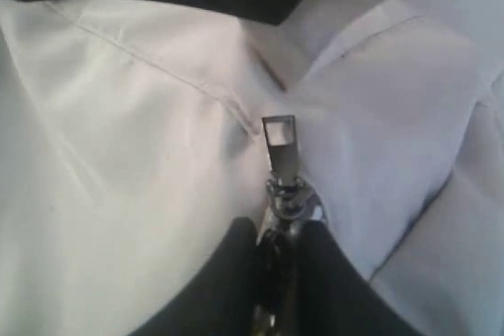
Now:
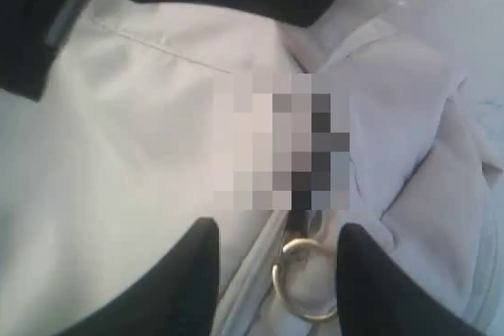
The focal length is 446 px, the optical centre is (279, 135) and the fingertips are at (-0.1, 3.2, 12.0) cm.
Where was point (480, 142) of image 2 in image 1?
out of view
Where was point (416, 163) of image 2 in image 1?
[428, 197]
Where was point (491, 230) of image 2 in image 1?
out of view
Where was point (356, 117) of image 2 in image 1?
[346, 142]
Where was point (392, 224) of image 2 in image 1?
[386, 287]
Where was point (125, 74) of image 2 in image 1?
[81, 78]
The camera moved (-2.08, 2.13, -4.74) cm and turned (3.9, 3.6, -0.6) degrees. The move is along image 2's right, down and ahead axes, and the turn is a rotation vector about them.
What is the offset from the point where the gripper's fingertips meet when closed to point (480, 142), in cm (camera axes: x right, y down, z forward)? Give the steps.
In image 1: out of view, so can't triangulate
Depth by eye: about 30.7 cm
Right of the camera = (x - centre x) * depth / focal length = (480 - 279) * 30.7 / 446 = 13.8 cm
Down from the camera = (y - centre y) * depth / focal length = (142 - 135) * 30.7 / 446 = 0.5 cm
Offset = (right, down, depth) - fingertips = (13.8, 0.5, 30.7) - (-0.1, 3.2, 12.0) = (13.9, -2.7, 18.7) cm
Between the fingers? no
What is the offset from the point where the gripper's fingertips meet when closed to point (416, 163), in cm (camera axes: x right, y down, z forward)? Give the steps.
In image 1: (428, 197)
Lens distortion: small
Without the rotation = (428, 197) rotated by (-3.9, -3.6, 0.6) degrees = (398, 228)
Shift in y = 228 - 163 = 65 px
Pixels from centre = 228 - 135 = 93 px
Depth = (focal length * move down - pixels from centre * move ahead) / shift = (446 * 2.13 - 93 * (-4.74)) / 65 = (949.98 - (-440.82)) / 65 = 1390.8 / 65 = 21.4 cm
Right of the camera = (x - centre x) * depth / focal length = (416 - 279) * 21.4 / 446 = 6.6 cm
Down from the camera = (y - centre y) * depth / focal length = (163 - 135) * 21.4 / 446 = 1.3 cm
Offset = (right, down, depth) - fingertips = (6.6, 1.3, 21.4) - (-0.1, 3.2, 12.0) = (6.7, -1.9, 9.4) cm
Between the fingers? no
